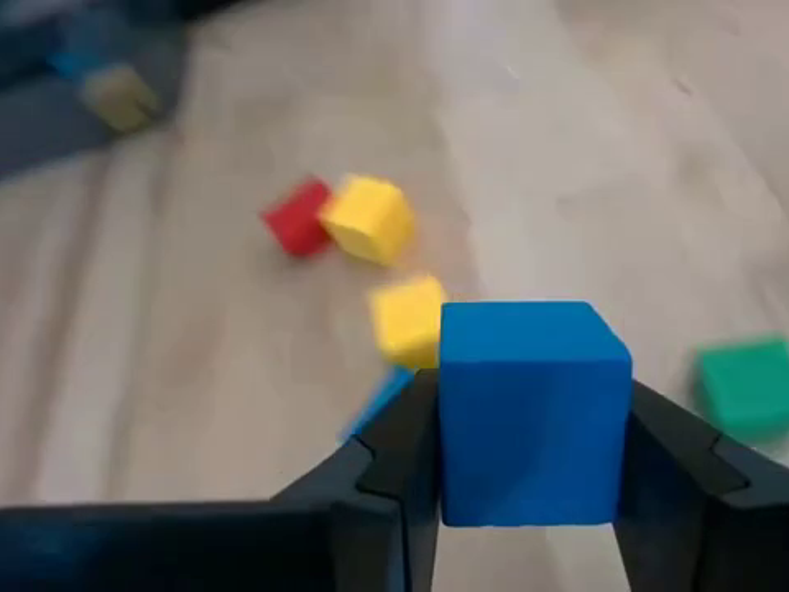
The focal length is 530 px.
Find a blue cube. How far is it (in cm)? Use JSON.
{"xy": [531, 410], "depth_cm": 8.0}
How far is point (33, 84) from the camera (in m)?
0.353
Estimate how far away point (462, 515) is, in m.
0.083
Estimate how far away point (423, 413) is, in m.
0.083
